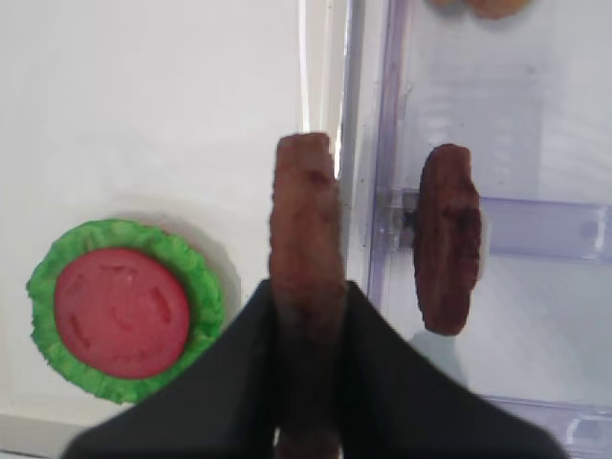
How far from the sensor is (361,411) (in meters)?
0.074

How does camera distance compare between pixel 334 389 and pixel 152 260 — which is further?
pixel 152 260

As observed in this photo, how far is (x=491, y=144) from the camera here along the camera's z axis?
26.9 centimetres

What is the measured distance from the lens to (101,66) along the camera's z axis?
0.920 ft

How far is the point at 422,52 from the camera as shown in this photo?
0.264m

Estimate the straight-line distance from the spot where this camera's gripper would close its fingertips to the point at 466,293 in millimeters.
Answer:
95

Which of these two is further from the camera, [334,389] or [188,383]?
[334,389]

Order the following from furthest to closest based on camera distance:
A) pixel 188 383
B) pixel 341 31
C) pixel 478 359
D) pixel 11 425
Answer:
pixel 11 425 > pixel 478 359 > pixel 341 31 > pixel 188 383

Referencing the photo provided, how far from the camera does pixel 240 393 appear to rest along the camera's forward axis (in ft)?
0.226

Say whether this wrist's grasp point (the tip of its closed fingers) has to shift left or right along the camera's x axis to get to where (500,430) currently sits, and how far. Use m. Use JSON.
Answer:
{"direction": "right", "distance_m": 0.024}

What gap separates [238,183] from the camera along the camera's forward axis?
0.936ft

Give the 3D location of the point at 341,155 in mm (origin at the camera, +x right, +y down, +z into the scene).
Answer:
(20, -36, 278)

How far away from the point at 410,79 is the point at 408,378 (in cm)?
22.3

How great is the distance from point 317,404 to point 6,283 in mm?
296

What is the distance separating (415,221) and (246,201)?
10.3 cm

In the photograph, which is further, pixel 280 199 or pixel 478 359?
pixel 478 359

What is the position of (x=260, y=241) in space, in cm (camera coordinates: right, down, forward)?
(-3.0, 1.7, 29.1)

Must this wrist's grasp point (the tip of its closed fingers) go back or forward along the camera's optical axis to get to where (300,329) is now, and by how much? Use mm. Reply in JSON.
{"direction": "back", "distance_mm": 29}

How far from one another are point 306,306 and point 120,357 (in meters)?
0.226

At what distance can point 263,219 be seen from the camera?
288mm

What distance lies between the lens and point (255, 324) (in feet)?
0.305

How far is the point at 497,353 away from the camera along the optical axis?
0.951ft

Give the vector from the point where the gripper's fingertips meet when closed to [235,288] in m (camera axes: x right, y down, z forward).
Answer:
(-0.046, 0.022, 0.175)

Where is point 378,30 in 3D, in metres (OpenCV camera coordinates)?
(0.039, -0.104, 0.264)

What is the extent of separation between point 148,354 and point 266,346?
0.708 feet

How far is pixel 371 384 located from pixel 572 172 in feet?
0.808

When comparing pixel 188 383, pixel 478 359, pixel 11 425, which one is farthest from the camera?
pixel 11 425
